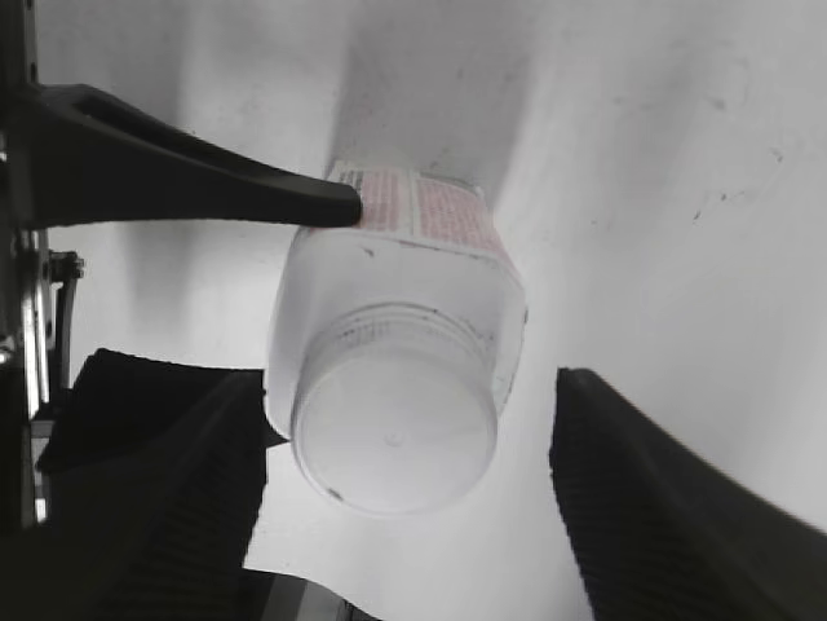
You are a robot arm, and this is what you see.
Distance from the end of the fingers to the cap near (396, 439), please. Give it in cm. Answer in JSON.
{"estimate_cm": 0.5}
